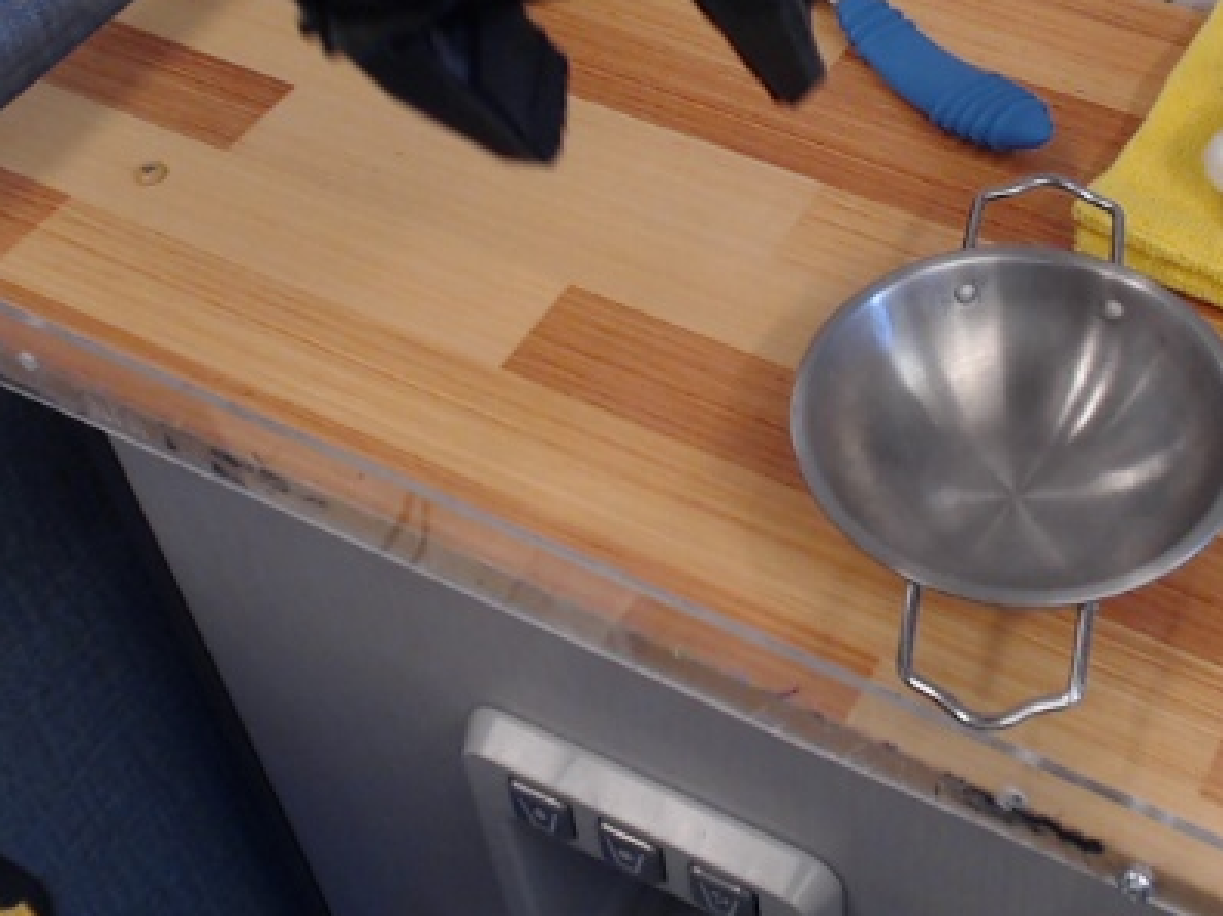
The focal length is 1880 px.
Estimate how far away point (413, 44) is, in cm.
32.3
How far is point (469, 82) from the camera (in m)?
0.34
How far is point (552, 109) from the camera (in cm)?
36.6
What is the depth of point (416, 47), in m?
0.32
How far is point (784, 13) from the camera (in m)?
0.32
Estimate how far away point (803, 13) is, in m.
0.32
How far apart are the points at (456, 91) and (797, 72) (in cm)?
6.1
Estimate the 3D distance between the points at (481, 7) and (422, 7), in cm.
1.0
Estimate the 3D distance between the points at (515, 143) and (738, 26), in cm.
5.9
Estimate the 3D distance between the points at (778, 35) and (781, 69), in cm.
1.2
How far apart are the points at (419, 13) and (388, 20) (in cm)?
0.5
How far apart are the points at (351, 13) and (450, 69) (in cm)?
1.9
